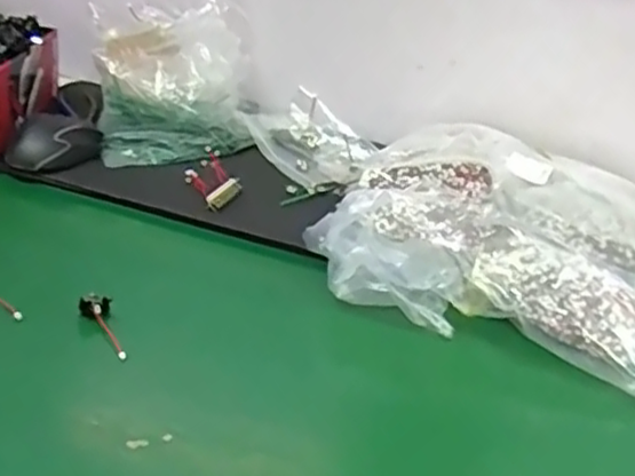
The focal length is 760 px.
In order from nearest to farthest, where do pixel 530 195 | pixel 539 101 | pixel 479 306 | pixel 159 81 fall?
pixel 479 306 → pixel 530 195 → pixel 159 81 → pixel 539 101

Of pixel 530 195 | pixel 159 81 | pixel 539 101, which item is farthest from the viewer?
pixel 539 101

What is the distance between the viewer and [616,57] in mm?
919

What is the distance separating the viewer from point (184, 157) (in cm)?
85.9

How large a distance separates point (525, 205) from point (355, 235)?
187 mm

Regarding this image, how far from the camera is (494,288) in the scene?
61.0 cm

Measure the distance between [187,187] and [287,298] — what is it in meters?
0.226

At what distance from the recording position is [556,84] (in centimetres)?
93.2

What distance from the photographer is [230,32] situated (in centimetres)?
95.2

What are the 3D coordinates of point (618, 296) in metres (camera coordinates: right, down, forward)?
(0.246, 0.048, 0.622)

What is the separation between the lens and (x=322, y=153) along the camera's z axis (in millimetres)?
925

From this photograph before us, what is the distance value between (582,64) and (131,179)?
555 mm

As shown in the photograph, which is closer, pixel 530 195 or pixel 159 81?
pixel 530 195

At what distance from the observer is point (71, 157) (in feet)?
2.573

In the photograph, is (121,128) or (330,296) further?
(121,128)

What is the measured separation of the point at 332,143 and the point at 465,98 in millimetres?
179

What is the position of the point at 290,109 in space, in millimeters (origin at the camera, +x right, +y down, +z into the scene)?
(-36, -167, 983)

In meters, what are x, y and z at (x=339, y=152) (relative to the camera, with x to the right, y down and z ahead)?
(0.026, -0.103, 0.919)

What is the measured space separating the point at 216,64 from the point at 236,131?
0.090 metres

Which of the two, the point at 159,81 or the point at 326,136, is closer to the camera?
the point at 159,81

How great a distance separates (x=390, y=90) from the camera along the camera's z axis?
97.2cm

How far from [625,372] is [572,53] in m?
0.479

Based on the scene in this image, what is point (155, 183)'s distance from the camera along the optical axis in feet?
2.699
